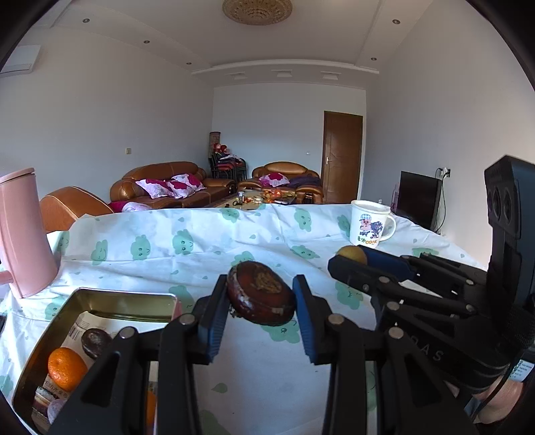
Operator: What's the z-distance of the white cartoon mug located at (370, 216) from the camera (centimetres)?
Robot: 40.2 centimetres.
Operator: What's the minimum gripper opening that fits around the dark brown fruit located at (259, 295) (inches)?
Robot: 1.6 inches.
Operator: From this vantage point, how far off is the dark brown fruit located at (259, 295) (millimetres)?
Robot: 99 millimetres.
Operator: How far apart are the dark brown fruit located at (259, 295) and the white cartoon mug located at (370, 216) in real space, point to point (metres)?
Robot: 0.390 metres.
